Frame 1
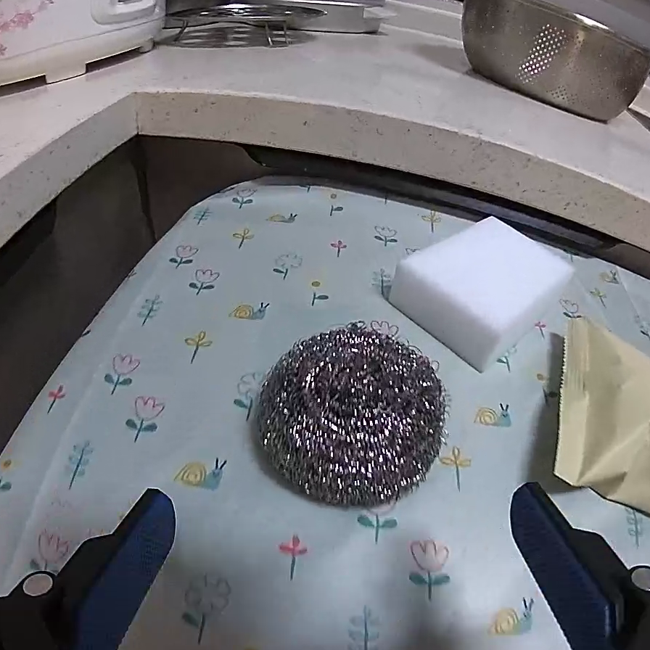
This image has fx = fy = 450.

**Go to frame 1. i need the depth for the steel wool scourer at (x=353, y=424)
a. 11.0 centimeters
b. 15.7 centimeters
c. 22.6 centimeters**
b

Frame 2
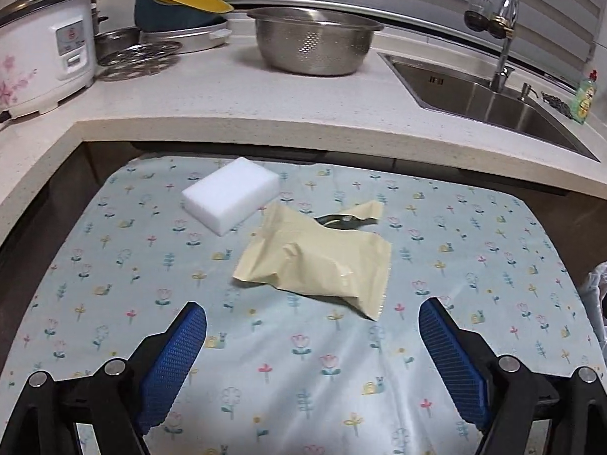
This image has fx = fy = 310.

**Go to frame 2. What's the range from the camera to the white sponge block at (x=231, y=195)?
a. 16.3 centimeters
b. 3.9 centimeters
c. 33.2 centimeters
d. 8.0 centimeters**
c

